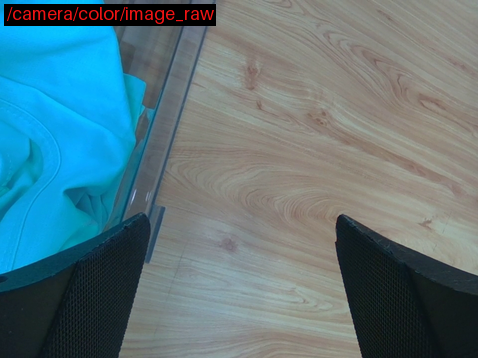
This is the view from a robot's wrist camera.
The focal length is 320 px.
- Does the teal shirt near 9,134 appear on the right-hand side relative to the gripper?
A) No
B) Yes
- A
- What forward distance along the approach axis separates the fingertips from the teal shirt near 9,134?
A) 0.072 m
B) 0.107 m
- A
